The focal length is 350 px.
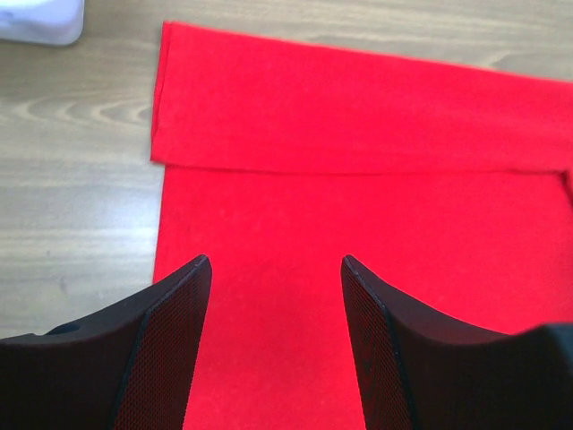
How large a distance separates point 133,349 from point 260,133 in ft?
0.76

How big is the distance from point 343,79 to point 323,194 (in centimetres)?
10.5

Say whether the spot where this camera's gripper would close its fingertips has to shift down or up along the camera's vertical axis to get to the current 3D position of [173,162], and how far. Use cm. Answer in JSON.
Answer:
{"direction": "up", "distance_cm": 6.2}

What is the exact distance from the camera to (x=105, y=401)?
66 millimetres

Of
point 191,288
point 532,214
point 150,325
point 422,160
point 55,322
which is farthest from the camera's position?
point 532,214

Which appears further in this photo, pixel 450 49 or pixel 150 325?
pixel 450 49

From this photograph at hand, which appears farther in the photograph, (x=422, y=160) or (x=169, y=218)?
(x=422, y=160)

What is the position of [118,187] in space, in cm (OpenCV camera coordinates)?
(-12.9, -2.4, 26.4)

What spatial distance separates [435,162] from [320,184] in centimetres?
11.0

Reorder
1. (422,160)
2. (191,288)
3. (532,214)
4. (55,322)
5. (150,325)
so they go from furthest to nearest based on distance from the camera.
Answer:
1. (532,214)
2. (422,160)
3. (55,322)
4. (191,288)
5. (150,325)

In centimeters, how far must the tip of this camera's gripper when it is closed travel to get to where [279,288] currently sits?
13.6

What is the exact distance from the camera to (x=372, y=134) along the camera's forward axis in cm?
30.6

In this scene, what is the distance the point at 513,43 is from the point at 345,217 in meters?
0.26

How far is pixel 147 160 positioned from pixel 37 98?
0.298 feet

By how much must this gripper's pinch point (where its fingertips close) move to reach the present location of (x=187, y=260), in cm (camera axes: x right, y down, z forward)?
(-7.1, 1.3, 11.9)

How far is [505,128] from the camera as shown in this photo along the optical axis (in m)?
0.33

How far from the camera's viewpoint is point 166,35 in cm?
27.8

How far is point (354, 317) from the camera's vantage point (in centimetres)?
12.0

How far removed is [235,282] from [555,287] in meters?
0.30

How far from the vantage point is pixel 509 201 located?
13.05 inches

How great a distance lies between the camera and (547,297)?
1.081 ft

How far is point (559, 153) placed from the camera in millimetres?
343

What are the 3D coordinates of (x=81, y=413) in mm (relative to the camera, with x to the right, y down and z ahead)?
(-37, 35, 62)

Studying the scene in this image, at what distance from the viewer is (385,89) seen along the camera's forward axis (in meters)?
0.31

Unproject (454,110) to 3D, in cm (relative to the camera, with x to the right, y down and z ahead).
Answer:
(15.4, -10.1, 32.4)

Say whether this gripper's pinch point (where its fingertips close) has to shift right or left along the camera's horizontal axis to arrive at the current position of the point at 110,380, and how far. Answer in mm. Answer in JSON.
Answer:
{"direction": "left", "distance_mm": 28}
